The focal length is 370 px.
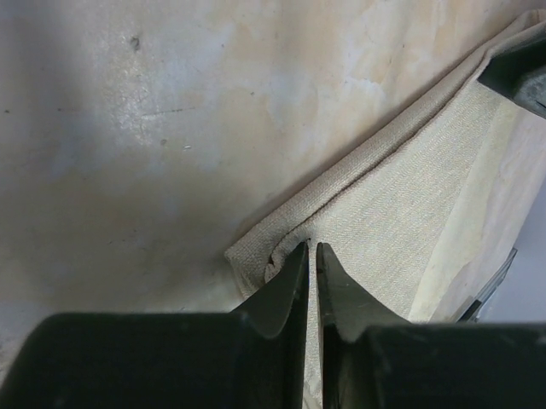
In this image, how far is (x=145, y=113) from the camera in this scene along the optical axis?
3.42 inches

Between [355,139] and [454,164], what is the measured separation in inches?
4.12

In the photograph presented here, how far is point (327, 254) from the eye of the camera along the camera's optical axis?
12.7 centimetres

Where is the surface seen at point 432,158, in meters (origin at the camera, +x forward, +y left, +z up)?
(0.190, -0.086, 0.025)

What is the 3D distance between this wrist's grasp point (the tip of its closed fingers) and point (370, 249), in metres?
0.051

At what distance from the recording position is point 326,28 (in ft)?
0.368

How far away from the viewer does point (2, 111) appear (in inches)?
2.75

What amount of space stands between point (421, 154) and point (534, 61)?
0.090 meters

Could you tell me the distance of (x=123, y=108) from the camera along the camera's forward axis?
83mm

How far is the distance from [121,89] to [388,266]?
0.177 m

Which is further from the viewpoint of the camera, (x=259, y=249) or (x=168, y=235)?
(x=259, y=249)

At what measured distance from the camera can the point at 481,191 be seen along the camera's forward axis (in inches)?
12.07

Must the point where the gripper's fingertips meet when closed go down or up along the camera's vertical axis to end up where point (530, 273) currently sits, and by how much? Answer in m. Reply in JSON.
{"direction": "down", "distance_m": 0.126}

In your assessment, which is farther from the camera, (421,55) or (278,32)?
(421,55)

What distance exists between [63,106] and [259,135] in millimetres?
52

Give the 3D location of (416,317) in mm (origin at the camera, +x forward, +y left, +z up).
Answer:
(320, -130, -102)

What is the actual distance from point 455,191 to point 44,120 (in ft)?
0.760

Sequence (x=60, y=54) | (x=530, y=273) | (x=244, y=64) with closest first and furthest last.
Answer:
(x=60, y=54) → (x=244, y=64) → (x=530, y=273)

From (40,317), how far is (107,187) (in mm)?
34

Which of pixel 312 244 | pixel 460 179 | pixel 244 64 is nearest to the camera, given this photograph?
pixel 244 64

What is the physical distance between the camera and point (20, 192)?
0.077 meters

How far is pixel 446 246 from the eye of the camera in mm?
295

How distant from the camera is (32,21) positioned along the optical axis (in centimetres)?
6.7

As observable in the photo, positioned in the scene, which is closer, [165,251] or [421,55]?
[165,251]

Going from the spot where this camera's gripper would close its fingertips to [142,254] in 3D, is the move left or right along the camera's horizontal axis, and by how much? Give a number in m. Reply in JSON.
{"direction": "left", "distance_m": 0.051}

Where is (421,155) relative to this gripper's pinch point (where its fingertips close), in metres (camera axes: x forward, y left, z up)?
(0.030, -0.058, 0.044)

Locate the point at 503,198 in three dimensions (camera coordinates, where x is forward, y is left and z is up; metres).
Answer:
(0.419, -0.281, 0.008)
